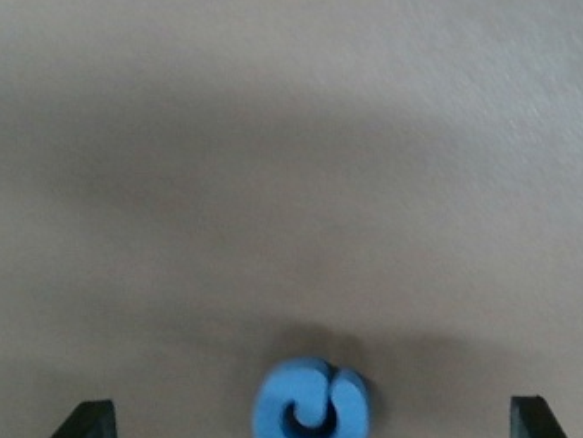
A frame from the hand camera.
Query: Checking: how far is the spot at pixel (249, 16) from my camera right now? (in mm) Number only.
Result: 178
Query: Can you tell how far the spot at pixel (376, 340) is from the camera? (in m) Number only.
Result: 0.188
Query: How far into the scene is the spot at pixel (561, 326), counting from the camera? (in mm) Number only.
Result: 181
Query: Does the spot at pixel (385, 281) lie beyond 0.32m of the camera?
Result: no
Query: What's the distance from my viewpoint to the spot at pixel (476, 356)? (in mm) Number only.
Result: 186
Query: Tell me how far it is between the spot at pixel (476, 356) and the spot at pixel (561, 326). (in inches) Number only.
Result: 1.0
